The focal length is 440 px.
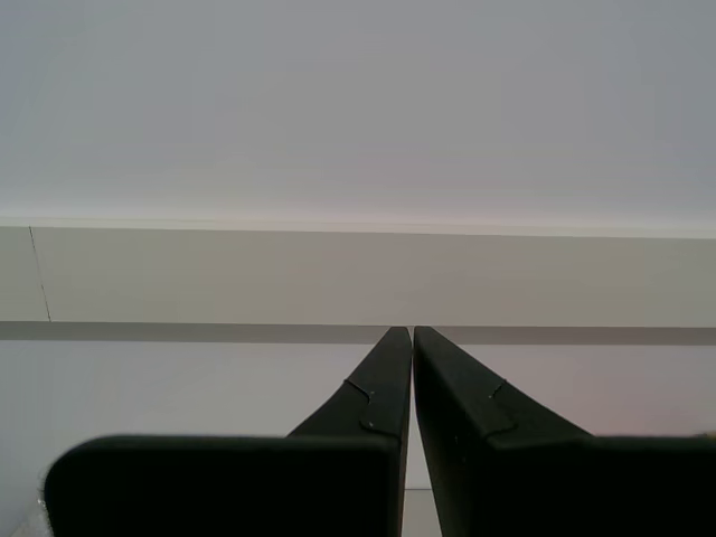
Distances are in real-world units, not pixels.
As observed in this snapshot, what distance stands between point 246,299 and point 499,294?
27.9cm

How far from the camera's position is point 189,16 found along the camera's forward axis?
406mm

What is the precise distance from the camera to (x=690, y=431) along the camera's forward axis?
0.577 metres

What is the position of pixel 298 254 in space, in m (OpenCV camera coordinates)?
(-0.075, -0.016, 0.464)

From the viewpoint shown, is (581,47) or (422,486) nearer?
(581,47)

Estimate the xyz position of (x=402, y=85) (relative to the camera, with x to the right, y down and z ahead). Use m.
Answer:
(0.033, -0.184, 0.434)

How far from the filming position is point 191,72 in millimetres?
423

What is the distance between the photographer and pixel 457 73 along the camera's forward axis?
43.2 cm

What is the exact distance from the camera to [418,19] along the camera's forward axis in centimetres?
41.5

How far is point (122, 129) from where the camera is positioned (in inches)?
17.22

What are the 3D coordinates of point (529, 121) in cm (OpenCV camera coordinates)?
(16.6, -15.3, 45.0)

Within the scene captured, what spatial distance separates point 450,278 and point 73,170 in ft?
1.353

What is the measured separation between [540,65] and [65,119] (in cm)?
47.9

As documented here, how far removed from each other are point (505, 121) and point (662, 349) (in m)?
0.349

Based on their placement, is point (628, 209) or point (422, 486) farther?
point (422, 486)

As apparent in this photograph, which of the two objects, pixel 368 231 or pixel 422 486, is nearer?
pixel 368 231

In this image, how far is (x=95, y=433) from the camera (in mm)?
595

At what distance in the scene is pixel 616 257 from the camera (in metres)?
0.477

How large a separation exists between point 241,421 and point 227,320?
0.192 metres

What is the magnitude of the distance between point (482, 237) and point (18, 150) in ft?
1.596

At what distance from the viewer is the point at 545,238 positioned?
1.530 feet
